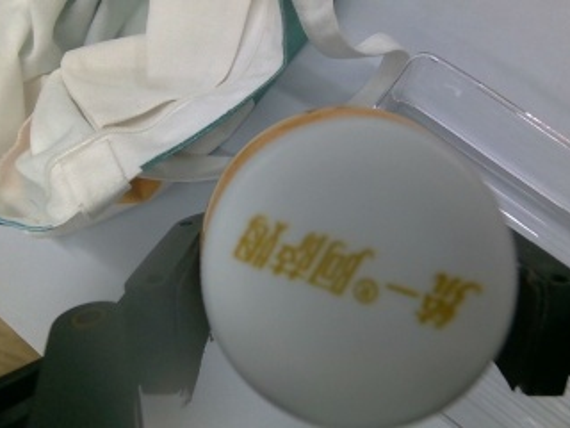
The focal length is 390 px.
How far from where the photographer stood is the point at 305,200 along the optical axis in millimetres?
70

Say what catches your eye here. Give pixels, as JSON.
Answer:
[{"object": "clear tray", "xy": [547, 168]}]

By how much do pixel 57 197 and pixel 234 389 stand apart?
0.201 m

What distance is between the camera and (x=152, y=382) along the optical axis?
2.93 inches

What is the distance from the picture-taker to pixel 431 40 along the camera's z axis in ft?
0.940

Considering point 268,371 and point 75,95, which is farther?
point 75,95

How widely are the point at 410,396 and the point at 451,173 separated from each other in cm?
4.0

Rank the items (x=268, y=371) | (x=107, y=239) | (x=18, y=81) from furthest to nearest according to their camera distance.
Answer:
(x=107, y=239)
(x=18, y=81)
(x=268, y=371)

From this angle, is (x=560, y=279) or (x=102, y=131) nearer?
(x=560, y=279)

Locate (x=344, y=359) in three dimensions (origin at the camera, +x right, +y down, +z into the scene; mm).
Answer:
(10, 25, 66)

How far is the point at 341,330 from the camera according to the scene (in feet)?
0.218

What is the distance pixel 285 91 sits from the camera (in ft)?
0.994

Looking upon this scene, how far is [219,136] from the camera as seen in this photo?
0.302 metres

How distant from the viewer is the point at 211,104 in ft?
0.654

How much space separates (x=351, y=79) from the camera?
295 millimetres

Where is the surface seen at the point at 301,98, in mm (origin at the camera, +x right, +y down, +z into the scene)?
(14, -90, 301)
